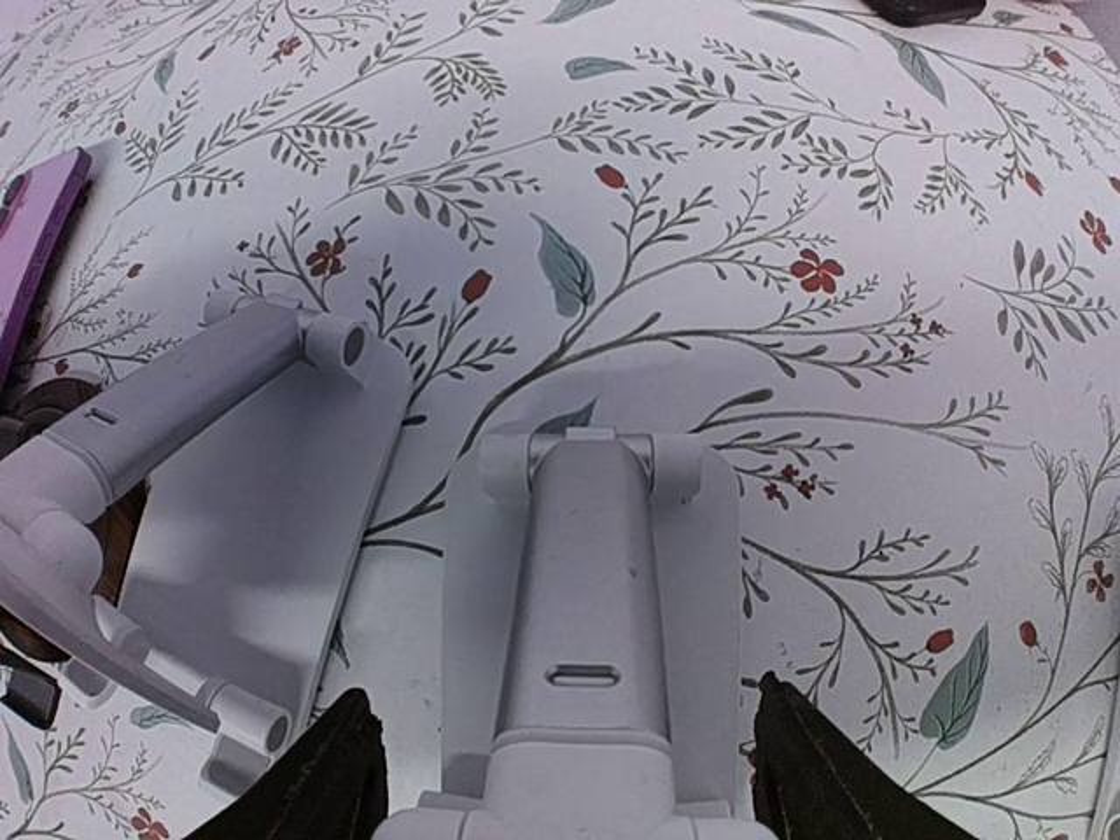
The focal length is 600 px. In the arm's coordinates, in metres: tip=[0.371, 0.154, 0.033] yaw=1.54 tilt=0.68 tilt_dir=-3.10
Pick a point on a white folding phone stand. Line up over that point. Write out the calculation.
White folding phone stand: pixel (587, 595)
Where the gripper would land: (570, 721)
Error right in the image ≈ 0.004 m
Error up in the image ≈ 0.023 m
Image right, in the arm's axes = (cos(yaw), sin(yaw)) = (cos(1.54), sin(1.54)) = (0.031, 1.000)
Image up, in the arm's axes = (-sin(yaw), cos(yaw)) = (-1.000, 0.031)
Move = error right * image right + error up * image up = 0.004 * (0.031, 1.000) + 0.023 * (-1.000, 0.031) = (-0.023, 0.005) m
Target = tip + move = (0.371, 0.154) + (-0.023, 0.005) = (0.348, 0.159) m
Length of the move = sqrt((-0.023)^2 + 0.005^2) = 0.024 m
Lined up before moving (within 0.02 m)? 0.024 >= 0.02, so no
